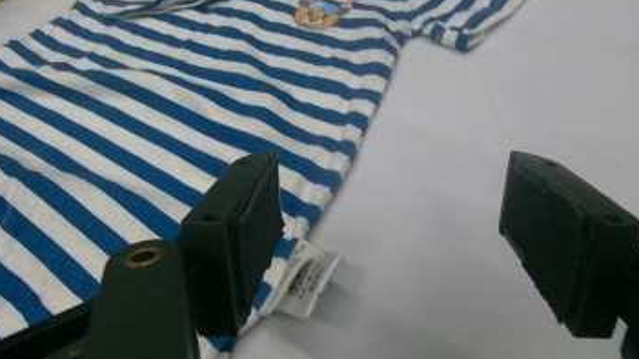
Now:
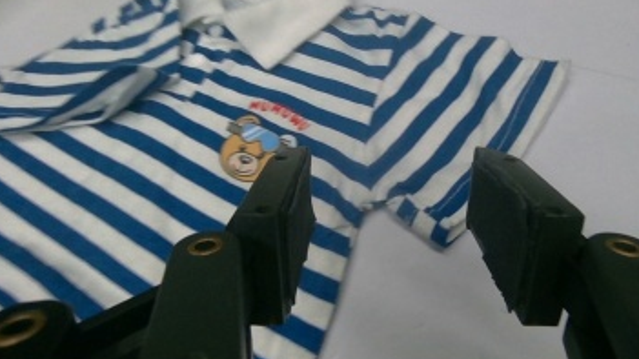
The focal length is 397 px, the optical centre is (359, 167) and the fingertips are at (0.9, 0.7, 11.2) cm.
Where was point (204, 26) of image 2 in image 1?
out of view
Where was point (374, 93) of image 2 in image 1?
out of view
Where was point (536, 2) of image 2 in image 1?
out of view
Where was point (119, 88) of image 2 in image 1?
out of view
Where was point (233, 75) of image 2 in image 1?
out of view
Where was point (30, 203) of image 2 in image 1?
[147, 51]
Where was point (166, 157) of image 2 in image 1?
[252, 19]
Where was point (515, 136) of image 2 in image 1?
out of view
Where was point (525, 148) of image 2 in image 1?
[519, 3]
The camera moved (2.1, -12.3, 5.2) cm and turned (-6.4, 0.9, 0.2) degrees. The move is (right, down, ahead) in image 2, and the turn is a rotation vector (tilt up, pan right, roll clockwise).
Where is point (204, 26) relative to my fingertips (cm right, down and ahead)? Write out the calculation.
In image 1: out of view, so can't triangulate
Depth by eye ≈ 24.1 cm
Right of the camera = (x - centre x) * depth / focal length = (204 - 359) * 24.1 / 397 = -9.4 cm
Down from the camera = (y - centre y) * depth / focal length = (26 - 167) * 24.1 / 397 = -8.6 cm
From the fingertips = (right, down, depth) - fingertips = (-9.4, -8.6, 24.1) - (0.9, 0.7, 11.2) = (-10.3, -9.3, 12.9) cm
Is that point where the fingertips would close? no
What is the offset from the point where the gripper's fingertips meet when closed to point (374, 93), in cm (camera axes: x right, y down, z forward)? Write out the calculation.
In image 1: out of view, so can't triangulate
Depth by eye ≈ 20.8 cm
Right of the camera = (x - centre x) * depth / focal length = (374 - 359) * 20.8 / 397 = 0.8 cm
Down from the camera = (y - centre y) * depth / focal length = (93 - 167) * 20.8 / 397 = -3.9 cm
From the fingertips = (right, down, depth) - fingertips = (0.8, -3.9, 20.8) - (0.9, 0.7, 11.2) = (-0.1, -4.6, 9.6) cm
Is that point where the fingertips would close? no
